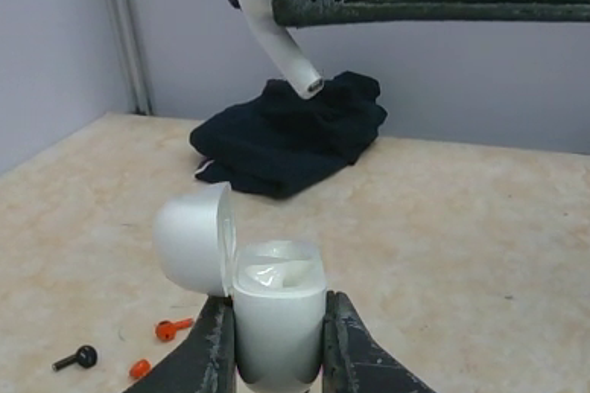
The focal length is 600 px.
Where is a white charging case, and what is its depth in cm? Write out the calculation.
Location: (275, 282)
Edge pixels: (191, 193), (319, 366)
Size in the image = √((319 − 191)² + (366 − 193)²) = 215 px
True size ≈ 4.5 cm
Distance = focal length × true size ÷ size in the image = 600 × 4.5 ÷ 215 = 12.6 cm
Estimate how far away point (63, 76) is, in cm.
82.4
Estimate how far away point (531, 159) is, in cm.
66.2
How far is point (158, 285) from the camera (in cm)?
51.9
